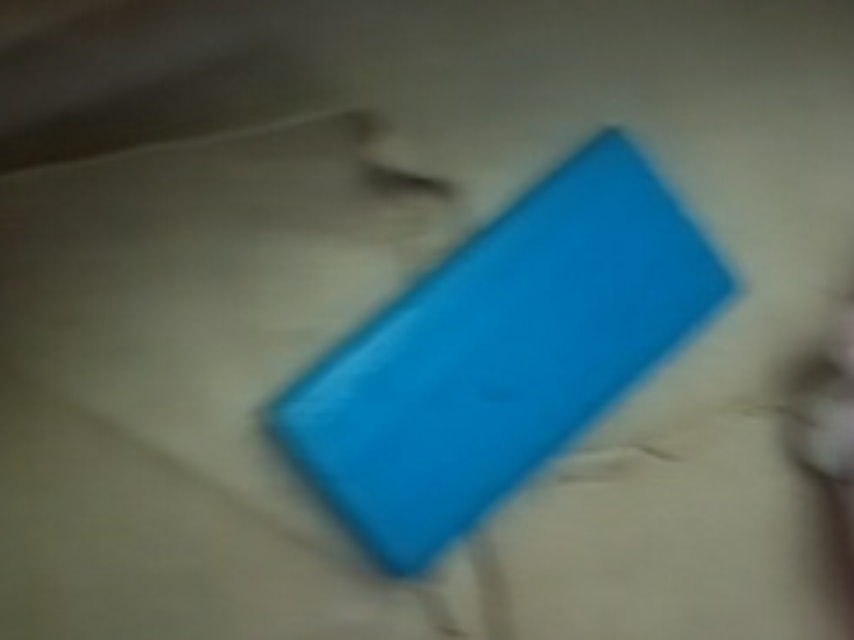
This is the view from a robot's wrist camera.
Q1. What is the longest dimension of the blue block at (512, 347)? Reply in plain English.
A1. Maybe 62 millimetres.

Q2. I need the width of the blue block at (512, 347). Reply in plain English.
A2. It's about 30 millimetres across.

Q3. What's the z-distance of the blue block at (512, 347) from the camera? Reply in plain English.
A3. 158 millimetres, roughly.

